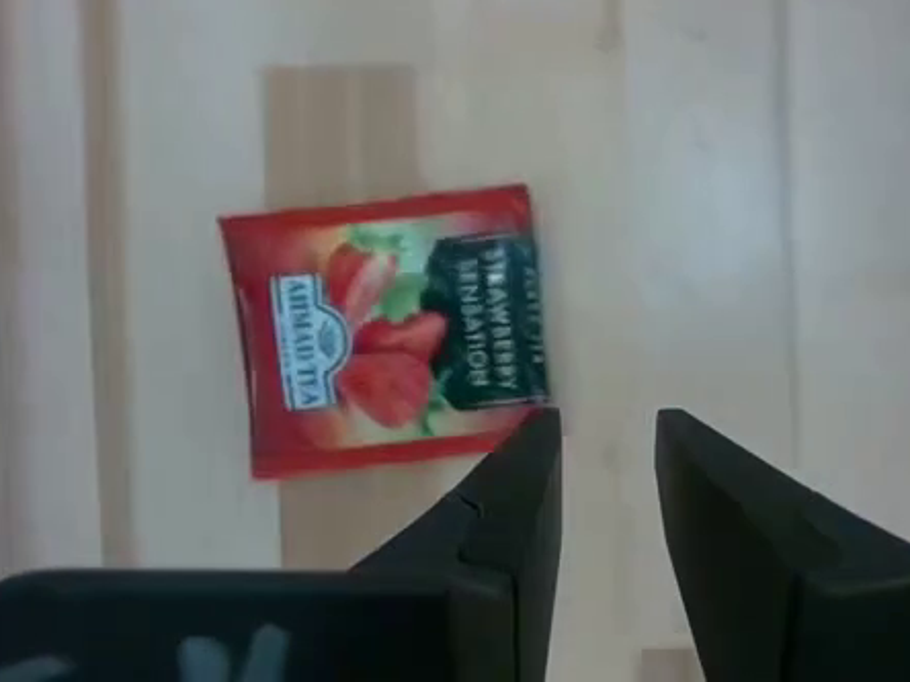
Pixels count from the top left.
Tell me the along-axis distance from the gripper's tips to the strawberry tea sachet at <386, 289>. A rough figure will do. About 0.06 m
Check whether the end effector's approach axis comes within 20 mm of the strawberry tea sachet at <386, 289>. No
